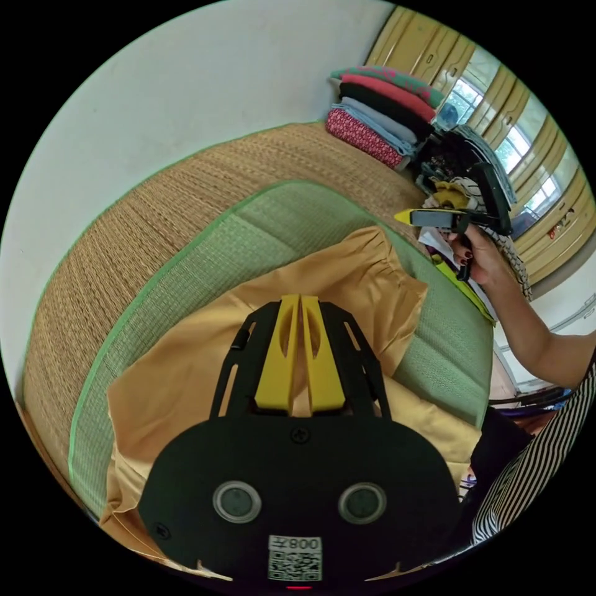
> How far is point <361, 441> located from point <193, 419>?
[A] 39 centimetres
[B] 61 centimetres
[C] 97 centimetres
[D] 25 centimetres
D
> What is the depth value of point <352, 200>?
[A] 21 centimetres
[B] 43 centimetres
B
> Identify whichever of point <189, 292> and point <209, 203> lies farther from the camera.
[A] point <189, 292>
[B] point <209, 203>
B
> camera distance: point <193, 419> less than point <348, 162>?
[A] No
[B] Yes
B
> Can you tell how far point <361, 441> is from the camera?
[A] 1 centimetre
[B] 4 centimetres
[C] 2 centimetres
B
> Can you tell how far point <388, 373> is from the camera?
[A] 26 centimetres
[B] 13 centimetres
A
